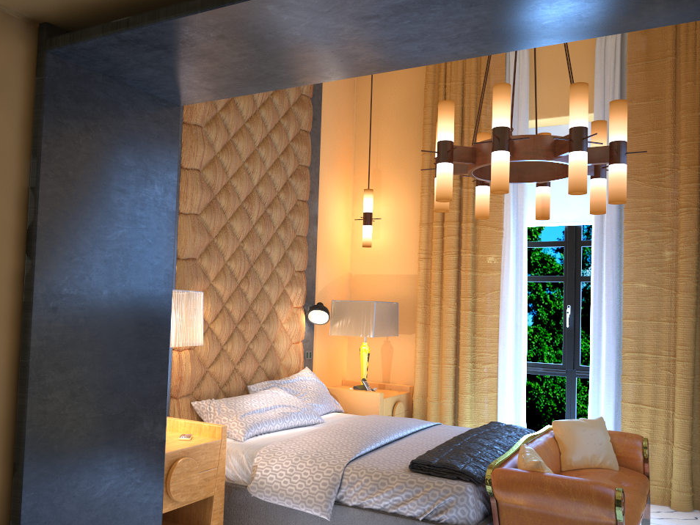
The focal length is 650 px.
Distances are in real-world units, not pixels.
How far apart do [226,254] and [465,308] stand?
2109mm

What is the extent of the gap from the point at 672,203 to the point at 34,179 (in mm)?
4416

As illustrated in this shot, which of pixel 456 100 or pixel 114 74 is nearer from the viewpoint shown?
pixel 114 74

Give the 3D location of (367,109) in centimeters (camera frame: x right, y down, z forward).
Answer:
(17, -147, 631)

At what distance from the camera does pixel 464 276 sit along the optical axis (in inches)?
216

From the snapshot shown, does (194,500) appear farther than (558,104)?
No

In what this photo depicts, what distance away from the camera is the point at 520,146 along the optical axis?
131 inches

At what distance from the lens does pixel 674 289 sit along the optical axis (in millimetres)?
4797

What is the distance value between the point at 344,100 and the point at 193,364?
3.13 m

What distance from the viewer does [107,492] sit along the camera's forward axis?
2.15m

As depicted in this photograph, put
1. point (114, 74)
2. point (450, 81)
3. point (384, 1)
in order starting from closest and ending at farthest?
point (384, 1)
point (114, 74)
point (450, 81)

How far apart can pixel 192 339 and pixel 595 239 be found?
3272 millimetres

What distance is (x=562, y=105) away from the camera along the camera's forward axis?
5.43 m

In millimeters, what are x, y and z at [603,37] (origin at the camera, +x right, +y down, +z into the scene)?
(2013, -1785, 5232)

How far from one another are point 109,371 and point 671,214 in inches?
166

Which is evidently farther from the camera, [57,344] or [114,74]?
[114,74]

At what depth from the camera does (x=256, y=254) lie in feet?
15.7

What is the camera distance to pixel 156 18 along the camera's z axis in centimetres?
175

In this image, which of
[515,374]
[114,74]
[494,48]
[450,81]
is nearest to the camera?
[494,48]

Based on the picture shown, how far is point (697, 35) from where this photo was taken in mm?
4809

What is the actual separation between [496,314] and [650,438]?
1.45 metres

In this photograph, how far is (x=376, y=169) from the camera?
621 cm

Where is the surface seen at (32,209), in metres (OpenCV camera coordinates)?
(-0.95, -0.16, 1.94)
